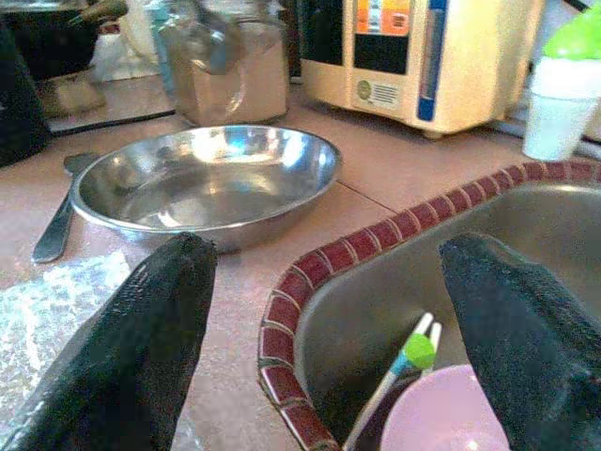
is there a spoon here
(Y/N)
Y
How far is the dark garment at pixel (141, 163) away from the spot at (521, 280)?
I don't see the dark garment anywhere in the frame.
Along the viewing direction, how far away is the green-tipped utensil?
Maybe 28.6 centimetres.
